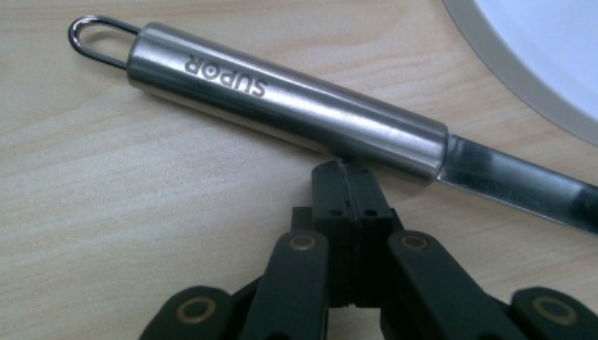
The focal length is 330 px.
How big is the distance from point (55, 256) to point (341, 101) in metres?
0.10

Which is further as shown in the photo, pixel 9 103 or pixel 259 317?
pixel 9 103

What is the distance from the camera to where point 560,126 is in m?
0.13

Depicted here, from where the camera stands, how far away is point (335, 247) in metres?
0.08

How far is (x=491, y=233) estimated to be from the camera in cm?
12.0

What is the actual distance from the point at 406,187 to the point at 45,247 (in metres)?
0.12

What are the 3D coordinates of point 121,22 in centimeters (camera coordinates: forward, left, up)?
(11.0, 5.8, 4.9)

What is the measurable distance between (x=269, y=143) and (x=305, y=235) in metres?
0.05

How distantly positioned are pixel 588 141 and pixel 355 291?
0.12 metres

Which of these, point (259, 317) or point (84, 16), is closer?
point (259, 317)

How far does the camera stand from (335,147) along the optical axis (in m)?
0.10

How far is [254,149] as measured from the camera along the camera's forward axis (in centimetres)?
11.4

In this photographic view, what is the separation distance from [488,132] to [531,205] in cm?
3.1

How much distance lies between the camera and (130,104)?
112mm

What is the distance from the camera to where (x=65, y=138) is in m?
0.11

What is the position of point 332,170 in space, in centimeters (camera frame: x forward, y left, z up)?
(9.5, -1.0, 0.0)

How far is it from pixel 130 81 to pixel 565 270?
0.17 metres

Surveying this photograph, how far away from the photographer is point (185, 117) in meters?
0.11

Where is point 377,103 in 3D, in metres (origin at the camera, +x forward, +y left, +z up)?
(0.109, -0.026, 0.022)

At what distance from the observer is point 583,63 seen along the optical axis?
12.3 centimetres
